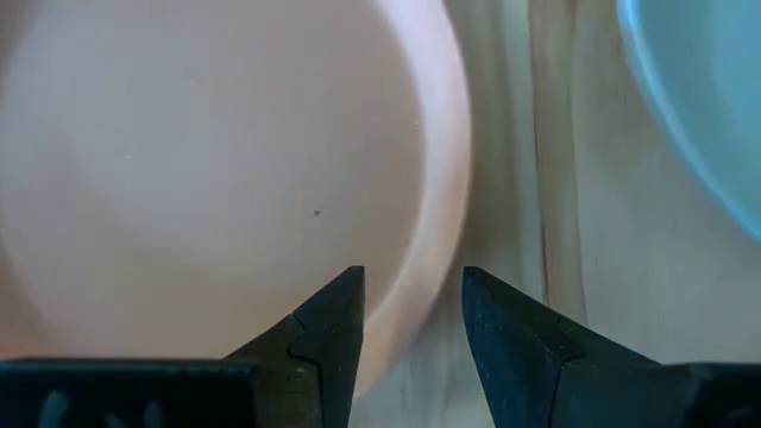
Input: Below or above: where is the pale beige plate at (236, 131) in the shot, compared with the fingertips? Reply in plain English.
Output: In the shot, the pale beige plate at (236, 131) is above the fingertips.
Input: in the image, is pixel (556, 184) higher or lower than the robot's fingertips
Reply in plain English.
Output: In the image, pixel (556, 184) appears higher than the robot's fingertips.
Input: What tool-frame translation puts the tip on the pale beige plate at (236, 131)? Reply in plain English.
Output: The fingertips need to go 5.9 centimetres to the left, 3.8 centimetres up and 3.4 centimetres forward.
